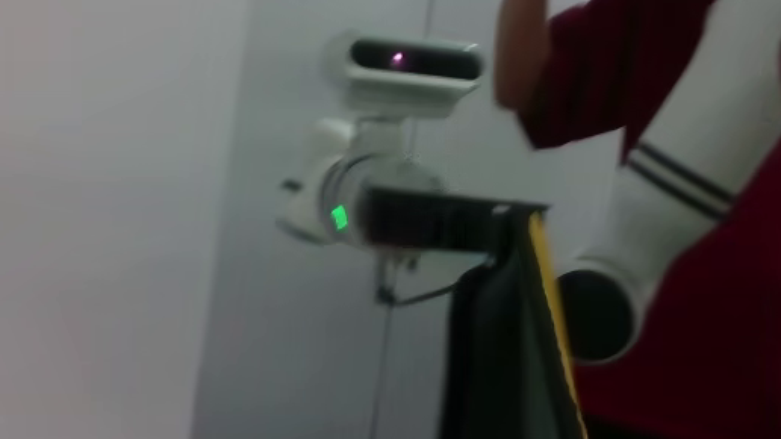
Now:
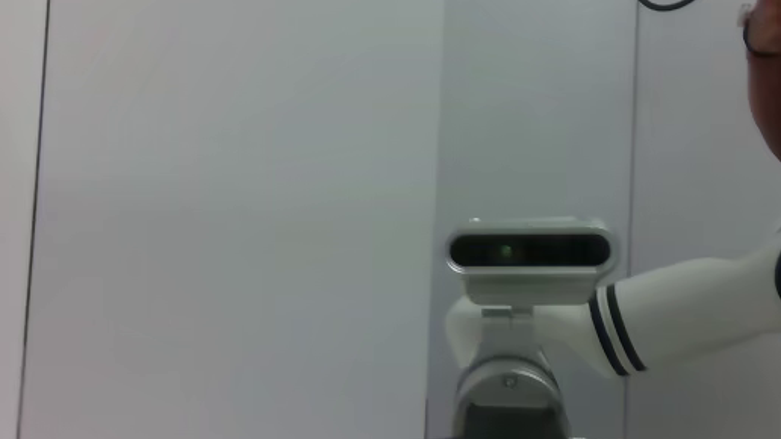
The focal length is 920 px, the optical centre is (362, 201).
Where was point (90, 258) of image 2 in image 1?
out of view
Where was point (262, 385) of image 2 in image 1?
[24, 348]
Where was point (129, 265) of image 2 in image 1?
out of view
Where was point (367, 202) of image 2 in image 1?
[155, 168]
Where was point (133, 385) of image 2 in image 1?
out of view
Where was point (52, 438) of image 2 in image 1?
out of view
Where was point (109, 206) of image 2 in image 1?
out of view
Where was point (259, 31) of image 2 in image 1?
out of view
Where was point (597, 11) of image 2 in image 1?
out of view
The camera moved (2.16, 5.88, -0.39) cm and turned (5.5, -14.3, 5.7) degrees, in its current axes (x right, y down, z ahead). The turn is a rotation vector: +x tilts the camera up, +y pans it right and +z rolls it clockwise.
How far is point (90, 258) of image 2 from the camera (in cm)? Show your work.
Same point in image 1: out of view, so can't triangulate
Depth by eye ≈ 86.8 cm
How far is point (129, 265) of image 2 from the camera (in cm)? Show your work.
Same point in image 1: out of view, so can't triangulate
Depth by eye ≈ 86.7 cm
